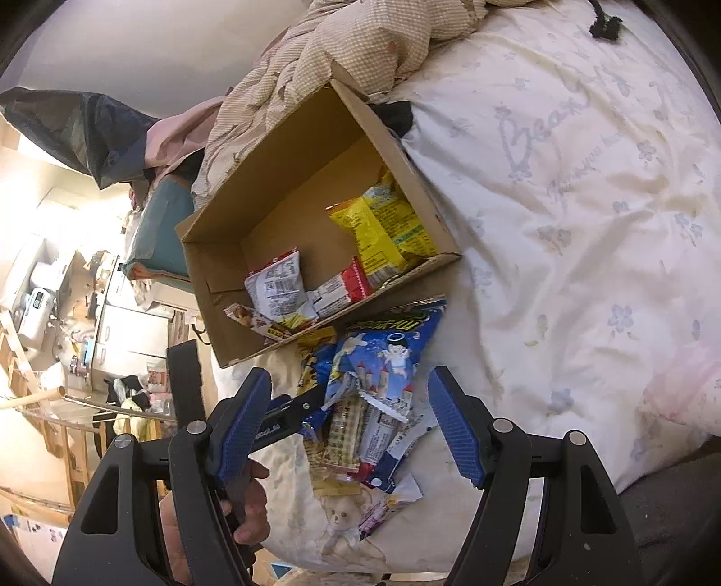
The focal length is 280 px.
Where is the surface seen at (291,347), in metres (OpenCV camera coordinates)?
(-0.076, 0.062, 0.358)

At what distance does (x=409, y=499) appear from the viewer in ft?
0.61

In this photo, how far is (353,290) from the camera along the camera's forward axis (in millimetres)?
278

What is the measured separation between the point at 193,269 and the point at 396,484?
1.122ft

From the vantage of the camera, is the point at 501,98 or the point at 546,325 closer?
the point at 546,325

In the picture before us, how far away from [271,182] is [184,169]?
80.3 centimetres

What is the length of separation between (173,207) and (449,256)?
0.86m

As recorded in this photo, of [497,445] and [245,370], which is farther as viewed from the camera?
[245,370]

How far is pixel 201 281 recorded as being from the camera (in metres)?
0.33

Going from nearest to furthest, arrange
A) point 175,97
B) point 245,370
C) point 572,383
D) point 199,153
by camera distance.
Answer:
point 572,383 < point 245,370 < point 199,153 < point 175,97

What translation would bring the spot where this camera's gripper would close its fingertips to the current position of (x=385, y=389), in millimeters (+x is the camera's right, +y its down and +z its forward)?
(27, 31, 73)

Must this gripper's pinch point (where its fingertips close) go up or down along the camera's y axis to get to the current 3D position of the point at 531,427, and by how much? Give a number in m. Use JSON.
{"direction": "down", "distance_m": 0.057}

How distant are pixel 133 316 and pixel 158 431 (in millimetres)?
1467

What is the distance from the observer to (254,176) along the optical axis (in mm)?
276

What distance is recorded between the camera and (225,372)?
1.527ft

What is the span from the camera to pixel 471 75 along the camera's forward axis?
0.841 feet

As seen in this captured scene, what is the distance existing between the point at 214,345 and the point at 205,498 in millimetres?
293

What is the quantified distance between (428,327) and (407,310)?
1.19 inches

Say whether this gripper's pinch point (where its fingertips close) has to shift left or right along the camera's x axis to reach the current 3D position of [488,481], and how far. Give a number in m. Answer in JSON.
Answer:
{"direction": "right", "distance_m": 0.037}

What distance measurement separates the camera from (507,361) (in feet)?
0.58

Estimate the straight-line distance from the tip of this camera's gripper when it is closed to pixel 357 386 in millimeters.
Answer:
101

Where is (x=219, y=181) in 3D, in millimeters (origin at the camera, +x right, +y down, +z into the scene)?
(-356, -324, 655)

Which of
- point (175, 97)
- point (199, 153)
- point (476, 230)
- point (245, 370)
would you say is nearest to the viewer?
point (476, 230)

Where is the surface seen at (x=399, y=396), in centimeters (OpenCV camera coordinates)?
(3.6, 7.0, 19.1)

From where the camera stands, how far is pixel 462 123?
9.96 inches

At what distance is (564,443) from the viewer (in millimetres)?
60

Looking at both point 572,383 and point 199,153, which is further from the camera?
point 199,153
